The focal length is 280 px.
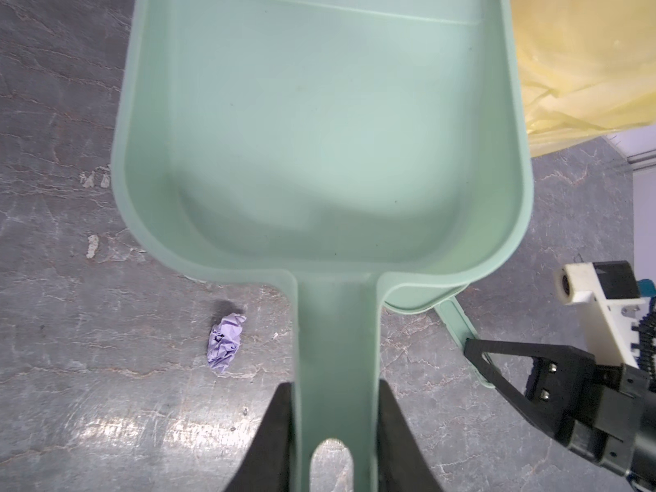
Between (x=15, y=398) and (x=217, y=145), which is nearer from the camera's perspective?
(x=217, y=145)

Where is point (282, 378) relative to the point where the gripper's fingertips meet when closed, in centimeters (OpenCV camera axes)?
(-4.2, 6.8, 17.0)

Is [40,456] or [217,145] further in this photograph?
[40,456]

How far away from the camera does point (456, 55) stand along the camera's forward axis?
0.12 metres

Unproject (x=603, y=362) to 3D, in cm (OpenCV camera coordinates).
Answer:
(22.5, 8.9, 22.9)

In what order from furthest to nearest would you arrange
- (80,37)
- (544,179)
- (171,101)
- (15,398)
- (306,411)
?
(544,179)
(80,37)
(15,398)
(171,101)
(306,411)

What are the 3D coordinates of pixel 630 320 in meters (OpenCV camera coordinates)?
(0.246, 0.057, 0.227)

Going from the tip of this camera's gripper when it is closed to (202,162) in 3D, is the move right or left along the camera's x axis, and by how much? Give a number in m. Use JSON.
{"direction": "left", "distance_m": 0.049}

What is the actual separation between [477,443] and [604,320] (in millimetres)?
234

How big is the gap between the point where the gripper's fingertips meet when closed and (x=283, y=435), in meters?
0.03

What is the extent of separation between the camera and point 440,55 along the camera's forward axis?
0.403 ft

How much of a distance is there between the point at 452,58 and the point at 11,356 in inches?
12.43

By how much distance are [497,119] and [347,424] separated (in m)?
0.12

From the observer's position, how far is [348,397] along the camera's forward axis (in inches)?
3.07

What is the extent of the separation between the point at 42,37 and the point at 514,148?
0.33 metres

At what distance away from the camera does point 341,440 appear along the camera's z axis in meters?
0.08

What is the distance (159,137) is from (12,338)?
20.1 centimetres

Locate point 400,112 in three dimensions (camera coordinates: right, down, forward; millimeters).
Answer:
(32, -55, 121)

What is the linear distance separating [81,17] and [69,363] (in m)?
0.25

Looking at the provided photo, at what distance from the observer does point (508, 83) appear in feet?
0.35

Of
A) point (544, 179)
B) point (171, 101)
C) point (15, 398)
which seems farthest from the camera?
point (544, 179)

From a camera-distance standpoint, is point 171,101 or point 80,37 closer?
point 171,101

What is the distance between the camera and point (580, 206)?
54.3 centimetres

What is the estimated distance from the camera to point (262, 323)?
261 mm

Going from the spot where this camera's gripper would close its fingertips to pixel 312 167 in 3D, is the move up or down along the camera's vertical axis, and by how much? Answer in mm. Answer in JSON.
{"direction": "up", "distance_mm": 80}

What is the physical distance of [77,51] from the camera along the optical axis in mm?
216

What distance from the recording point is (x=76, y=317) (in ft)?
0.67
